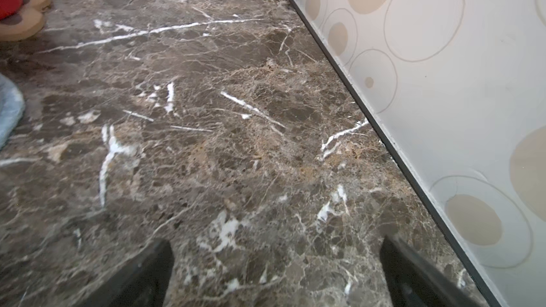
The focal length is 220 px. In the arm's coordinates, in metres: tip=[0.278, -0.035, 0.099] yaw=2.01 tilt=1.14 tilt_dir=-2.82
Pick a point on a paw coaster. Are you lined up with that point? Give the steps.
Paw coaster: at (30, 16)
Going straight down, the gripper lands at: (246, 273)
Offset right in the picture ≈ -0.254 m
Offset up in the picture ≈ 0.215 m
Picture right, in the arm's axes = (cos(yaw), sin(yaw)) = (cos(2.01), sin(2.01)) = (-0.425, 0.905)
Picture up, in the arm's axes = (-sin(yaw), cos(yaw)) = (-0.905, -0.425)
Move = offset right × picture right + offset up × picture up = -0.254 × (-0.425, 0.905) + 0.215 × (-0.905, -0.425) = (-0.087, -0.321) m
Goal = tip + move = (0.278, -0.035) + (-0.087, -0.321) = (0.191, -0.356) m
Distance to move = √((-0.087)² + (-0.321)²) = 0.333 m
Lined up (within 0.02 m)? 0.333 ≥ 0.02, so no
